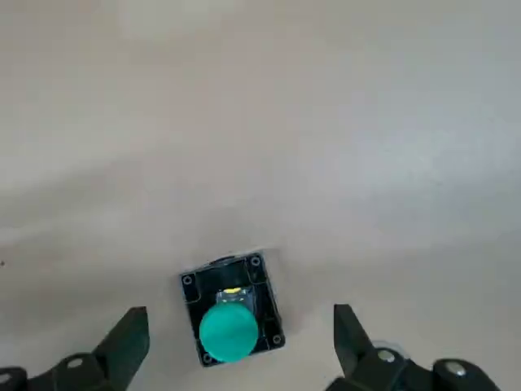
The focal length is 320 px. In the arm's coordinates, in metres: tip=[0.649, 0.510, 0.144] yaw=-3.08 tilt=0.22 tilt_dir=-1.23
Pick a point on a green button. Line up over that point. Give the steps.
Green button: at (229, 329)
Going straight down, the gripper lands at: (260, 274)
Gap right in the picture: about -0.019 m
Gap up in the picture: about -0.031 m
Picture right, in the arm's axes = (cos(yaw), sin(yaw)) = (cos(-3.08), sin(-3.08)) = (-0.998, -0.062)
Picture up, in the arm's axes = (-sin(yaw), cos(yaw)) = (0.062, -0.998)
Move = gap right * picture right + gap up * picture up = -0.019 * (-0.998, -0.062) + (-0.031) * (0.062, -0.998) = (0.017, 0.032) m
New position = tip + move = (0.649, 0.510) + (0.017, 0.032) = (0.666, 0.542) m
Distance to move = sqrt(0.017^2 + 0.032^2) = 0.036 m
Lined up already (within 0.02 m)? 0.036 >= 0.02, so no
